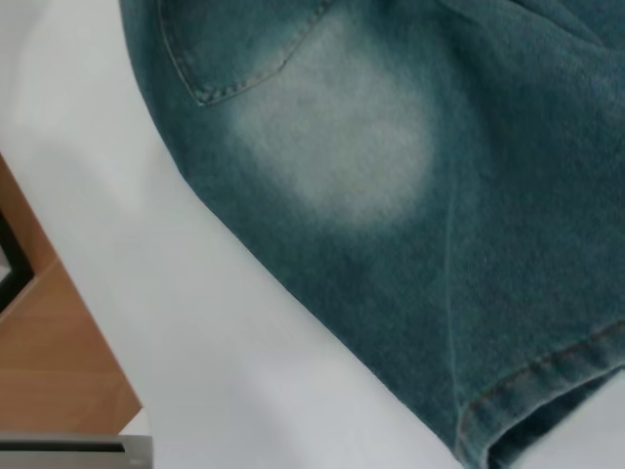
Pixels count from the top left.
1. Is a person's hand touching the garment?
No, no hand is visible.
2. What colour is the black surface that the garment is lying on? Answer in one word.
White
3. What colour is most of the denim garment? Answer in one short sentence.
Most of the denim is a dark blue-green.
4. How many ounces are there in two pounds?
32 ounces
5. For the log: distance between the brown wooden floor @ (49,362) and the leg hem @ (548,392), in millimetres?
Roughly 1460 mm in a straight line.
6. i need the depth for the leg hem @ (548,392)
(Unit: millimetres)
It's about 238 mm away.
